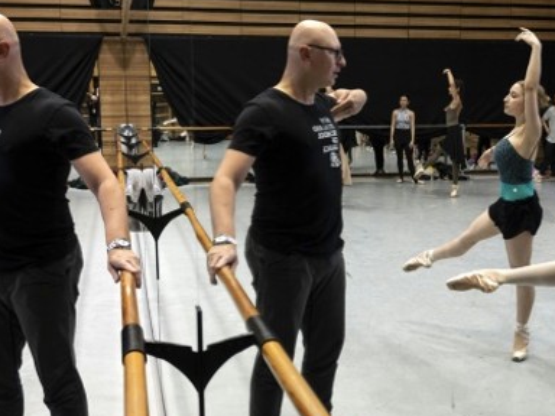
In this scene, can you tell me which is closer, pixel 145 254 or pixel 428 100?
pixel 145 254

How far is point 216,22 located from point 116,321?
7782 mm

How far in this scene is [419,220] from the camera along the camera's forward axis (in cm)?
789

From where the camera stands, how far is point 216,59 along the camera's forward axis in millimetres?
10996

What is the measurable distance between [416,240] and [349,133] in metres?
5.04

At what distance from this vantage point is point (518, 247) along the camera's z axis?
3.53 metres

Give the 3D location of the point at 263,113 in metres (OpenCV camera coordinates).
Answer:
(-0.04, -0.30, 2.18)

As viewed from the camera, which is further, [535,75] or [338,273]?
[535,75]

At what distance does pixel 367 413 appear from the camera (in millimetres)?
3083

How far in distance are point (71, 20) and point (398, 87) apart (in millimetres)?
5629

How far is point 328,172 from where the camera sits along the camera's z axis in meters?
2.29

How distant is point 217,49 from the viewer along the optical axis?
1119 centimetres

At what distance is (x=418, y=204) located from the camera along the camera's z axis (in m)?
9.03

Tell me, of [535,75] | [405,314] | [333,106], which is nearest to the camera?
[333,106]

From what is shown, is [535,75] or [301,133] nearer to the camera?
[301,133]

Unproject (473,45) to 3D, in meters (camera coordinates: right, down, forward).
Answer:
(3.59, -2.98, 12.22)

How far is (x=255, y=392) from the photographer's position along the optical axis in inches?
95.9

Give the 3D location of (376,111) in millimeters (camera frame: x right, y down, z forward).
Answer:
(1773, -1714, 12060)

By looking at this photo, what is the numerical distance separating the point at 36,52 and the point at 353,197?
5.71 meters

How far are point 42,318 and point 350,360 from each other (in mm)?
1927

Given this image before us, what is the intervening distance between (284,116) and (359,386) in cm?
172

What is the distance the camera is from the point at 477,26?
12354 mm

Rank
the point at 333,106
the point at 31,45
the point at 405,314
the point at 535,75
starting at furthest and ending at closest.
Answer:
the point at 31,45 → the point at 405,314 → the point at 535,75 → the point at 333,106
